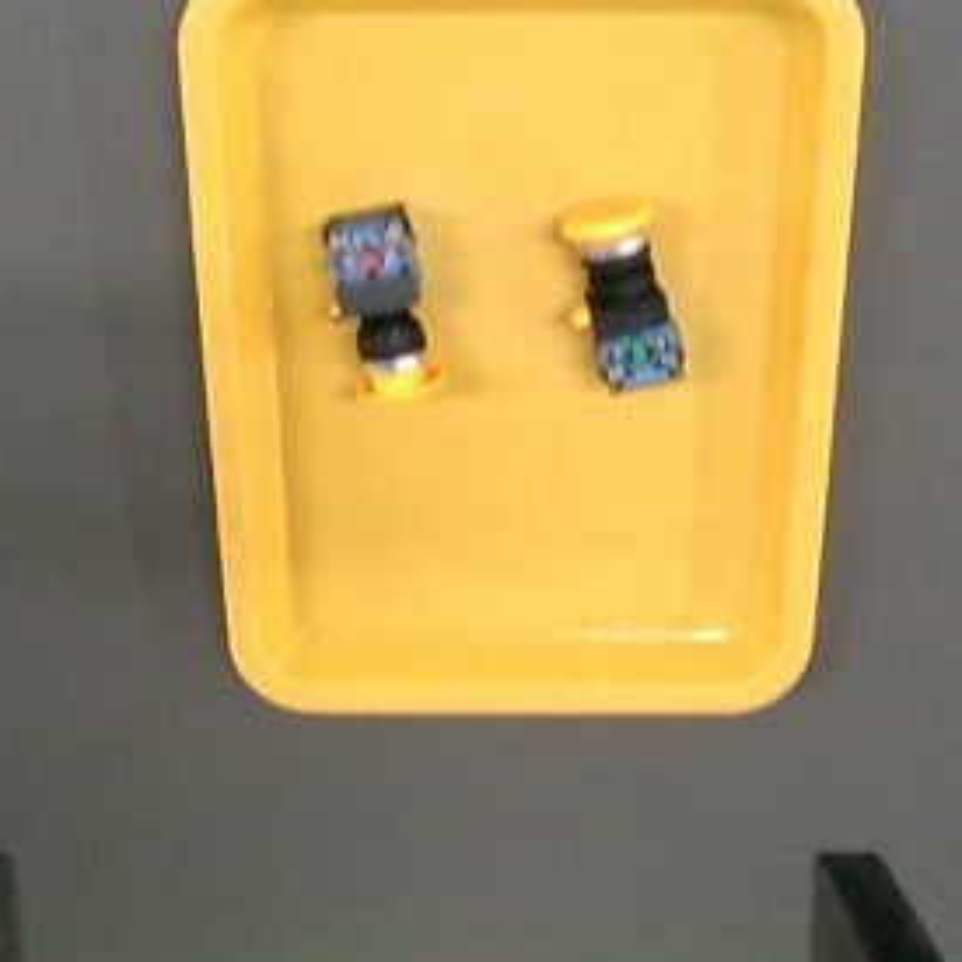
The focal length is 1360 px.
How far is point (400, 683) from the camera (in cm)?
63.0
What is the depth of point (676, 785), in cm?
67.1
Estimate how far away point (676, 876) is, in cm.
69.1
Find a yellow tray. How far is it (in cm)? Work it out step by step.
Location: (519, 540)
Opposite edges: (204, 334), (837, 334)
Size in the image = 837 - 204 = 633 px
Actual size ~ 26.2 cm
Depth = focal length * actual size / size in the image = 1360 * 26.2 / 633 = 56.3 cm
